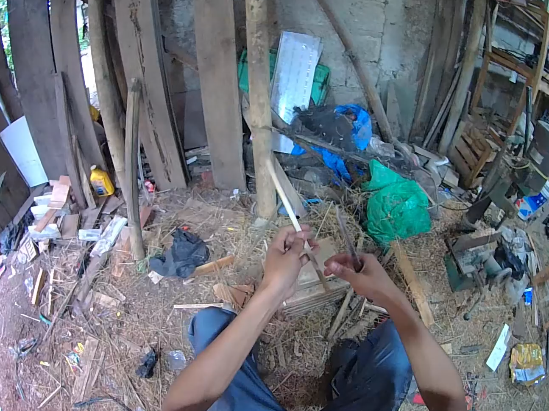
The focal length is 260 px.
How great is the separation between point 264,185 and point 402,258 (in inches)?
25.75

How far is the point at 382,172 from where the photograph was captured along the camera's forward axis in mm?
1075

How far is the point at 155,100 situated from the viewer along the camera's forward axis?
1.046m

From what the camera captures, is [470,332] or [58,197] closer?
[470,332]

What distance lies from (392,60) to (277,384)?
69.59 inches

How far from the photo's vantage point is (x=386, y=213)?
40.25 inches

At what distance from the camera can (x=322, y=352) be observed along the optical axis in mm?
807

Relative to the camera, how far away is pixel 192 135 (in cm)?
136.7

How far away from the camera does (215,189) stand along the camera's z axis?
4.389 ft

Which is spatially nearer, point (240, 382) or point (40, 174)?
point (240, 382)

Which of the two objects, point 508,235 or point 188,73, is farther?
point 188,73

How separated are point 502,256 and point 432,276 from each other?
0.435 m

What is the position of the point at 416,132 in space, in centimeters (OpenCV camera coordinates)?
(99.4, -50.5, 157.9)

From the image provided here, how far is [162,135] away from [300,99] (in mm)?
736

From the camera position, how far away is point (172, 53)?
103.5 cm

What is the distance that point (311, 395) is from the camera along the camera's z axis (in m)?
0.690

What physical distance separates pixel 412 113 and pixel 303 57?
0.814 m

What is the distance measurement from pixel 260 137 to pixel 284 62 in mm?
563

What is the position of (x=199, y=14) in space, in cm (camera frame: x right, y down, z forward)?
(-30.8, -78.2, 82.7)

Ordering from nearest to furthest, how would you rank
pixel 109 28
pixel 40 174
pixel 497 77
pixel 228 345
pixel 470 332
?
1. pixel 228 345
2. pixel 470 332
3. pixel 109 28
4. pixel 40 174
5. pixel 497 77

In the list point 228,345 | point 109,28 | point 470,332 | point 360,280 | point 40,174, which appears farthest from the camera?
point 40,174

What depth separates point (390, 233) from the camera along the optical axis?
1.006 meters

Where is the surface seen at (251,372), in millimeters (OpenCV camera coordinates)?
(-44, 322, 429)
